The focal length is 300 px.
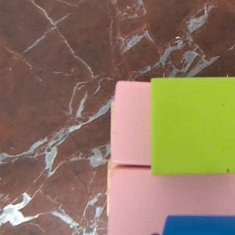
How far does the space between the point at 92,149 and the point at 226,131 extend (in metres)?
0.086

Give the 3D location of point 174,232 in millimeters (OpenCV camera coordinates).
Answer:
(17, 31, 91)

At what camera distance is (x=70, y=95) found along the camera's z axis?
0.560 feet

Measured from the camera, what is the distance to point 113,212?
123 mm

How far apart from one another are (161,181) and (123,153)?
0.017 metres

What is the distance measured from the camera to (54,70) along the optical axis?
0.564 ft

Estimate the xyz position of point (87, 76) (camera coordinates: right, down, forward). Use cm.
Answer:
(-1.4, -2.0, 16.8)

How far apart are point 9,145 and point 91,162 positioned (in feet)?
0.135

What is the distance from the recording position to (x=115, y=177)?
122 mm

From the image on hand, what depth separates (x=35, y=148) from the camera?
0.577 feet

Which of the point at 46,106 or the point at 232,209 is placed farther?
the point at 46,106

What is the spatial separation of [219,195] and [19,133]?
0.108 meters

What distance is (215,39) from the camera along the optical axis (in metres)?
0.153

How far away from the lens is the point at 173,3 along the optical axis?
0.156 m

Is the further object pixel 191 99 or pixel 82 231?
pixel 82 231

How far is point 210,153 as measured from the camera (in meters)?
0.099

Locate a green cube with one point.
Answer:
(194, 126)

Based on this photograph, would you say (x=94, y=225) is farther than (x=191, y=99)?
Yes
